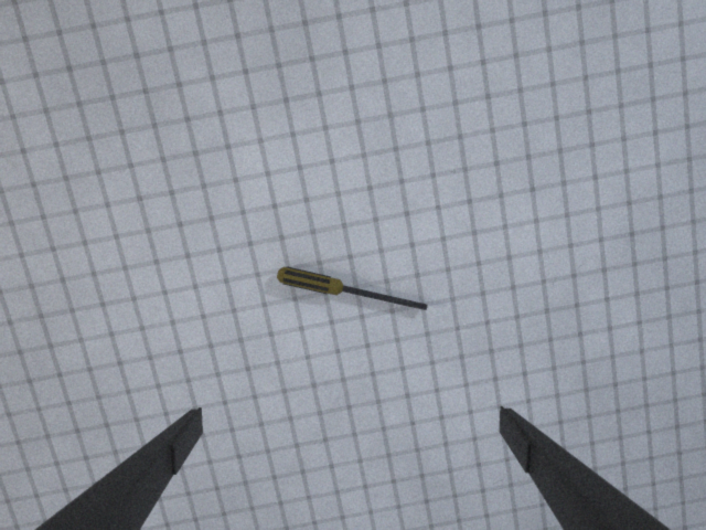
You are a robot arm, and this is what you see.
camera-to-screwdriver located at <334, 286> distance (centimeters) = 31
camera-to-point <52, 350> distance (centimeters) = 32
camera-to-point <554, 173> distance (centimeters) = 31
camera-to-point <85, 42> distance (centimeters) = 29
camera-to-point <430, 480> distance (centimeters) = 35
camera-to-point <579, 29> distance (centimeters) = 30
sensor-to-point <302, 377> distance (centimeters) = 33
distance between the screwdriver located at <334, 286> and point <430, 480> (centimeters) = 18
